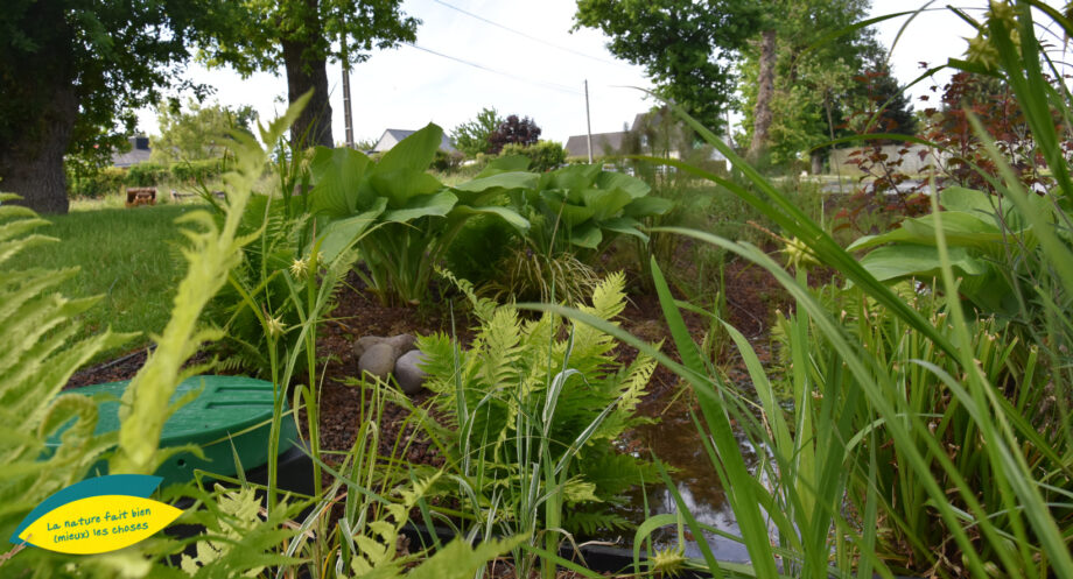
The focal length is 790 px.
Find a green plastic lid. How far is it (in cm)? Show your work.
Position in the image: (205, 425)
Edge pixels: (61, 428), (294, 425)
Span in the image = sqrt((294 - 61)^2 + (428 - 425)^2) = 233 px
Actual span ≈ 55.0 cm
Depth = focal length * actual span / span in the image = 790 * 55.0 / 233 = 186.5 cm
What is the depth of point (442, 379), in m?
2.07
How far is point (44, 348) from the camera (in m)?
0.94
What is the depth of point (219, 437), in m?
1.79
